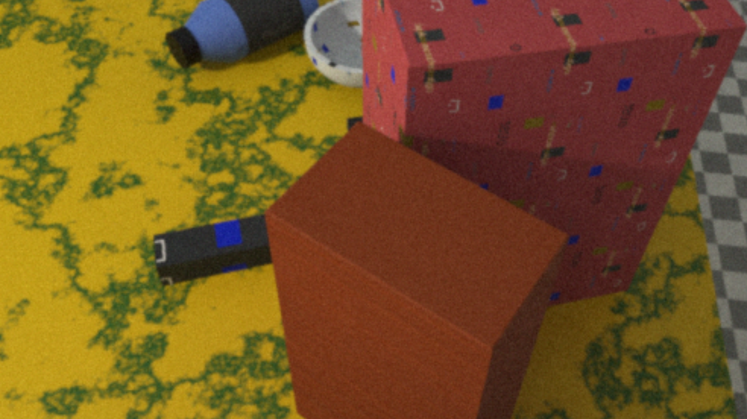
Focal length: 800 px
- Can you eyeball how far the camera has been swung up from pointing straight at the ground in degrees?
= 37
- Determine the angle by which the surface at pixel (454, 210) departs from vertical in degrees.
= 90
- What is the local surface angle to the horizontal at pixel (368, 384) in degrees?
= 90
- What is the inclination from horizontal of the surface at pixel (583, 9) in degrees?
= 0
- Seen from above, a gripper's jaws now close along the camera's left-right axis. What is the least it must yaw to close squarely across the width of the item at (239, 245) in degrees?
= 76
